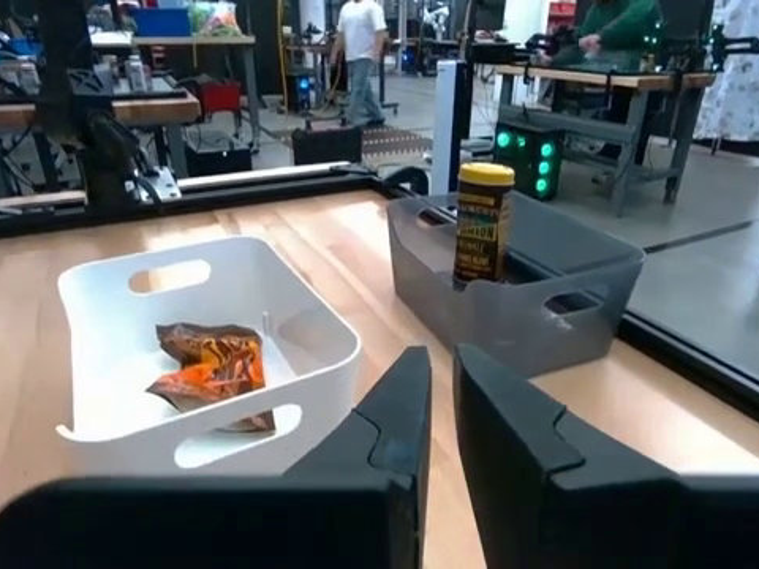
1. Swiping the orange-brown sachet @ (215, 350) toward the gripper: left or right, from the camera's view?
right
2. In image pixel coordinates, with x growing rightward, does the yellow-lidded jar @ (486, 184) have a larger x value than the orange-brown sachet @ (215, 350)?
yes
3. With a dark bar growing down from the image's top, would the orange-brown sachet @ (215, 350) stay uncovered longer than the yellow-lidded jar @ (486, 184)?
yes
